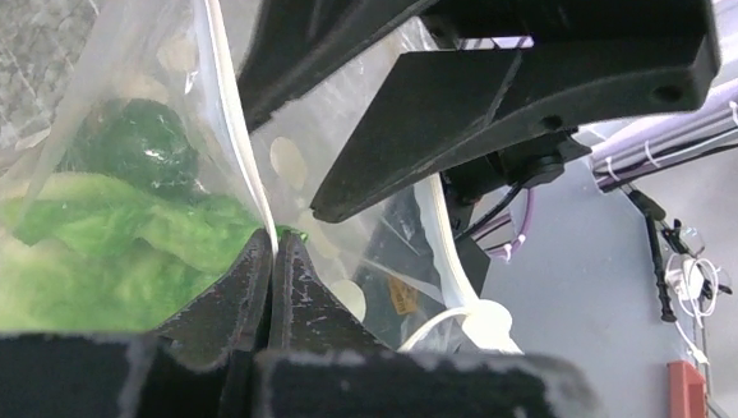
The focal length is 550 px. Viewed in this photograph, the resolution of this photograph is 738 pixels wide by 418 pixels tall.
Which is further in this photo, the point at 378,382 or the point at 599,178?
the point at 599,178

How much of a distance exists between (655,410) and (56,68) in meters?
0.75

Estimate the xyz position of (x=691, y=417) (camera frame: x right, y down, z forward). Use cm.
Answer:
(39.0, 25.3, 73.4)

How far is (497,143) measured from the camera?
17.6 centimetres

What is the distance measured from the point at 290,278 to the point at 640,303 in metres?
0.80

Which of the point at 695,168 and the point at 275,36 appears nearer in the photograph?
the point at 275,36

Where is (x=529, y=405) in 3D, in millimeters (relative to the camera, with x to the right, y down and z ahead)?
(9, 11, 34)

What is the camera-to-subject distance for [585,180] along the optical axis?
2.702ft

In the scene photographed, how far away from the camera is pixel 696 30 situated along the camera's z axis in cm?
15.2

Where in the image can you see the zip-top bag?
[147, 49]

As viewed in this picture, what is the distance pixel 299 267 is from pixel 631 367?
2.347 feet

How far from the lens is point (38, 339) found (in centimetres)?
3.3

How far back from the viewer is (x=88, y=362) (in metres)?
0.03

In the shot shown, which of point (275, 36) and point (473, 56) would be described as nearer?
point (275, 36)

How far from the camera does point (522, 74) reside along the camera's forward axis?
172 mm

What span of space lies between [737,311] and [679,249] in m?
0.38

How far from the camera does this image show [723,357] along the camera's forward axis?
1.30 metres

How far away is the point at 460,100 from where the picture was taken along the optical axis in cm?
17.7
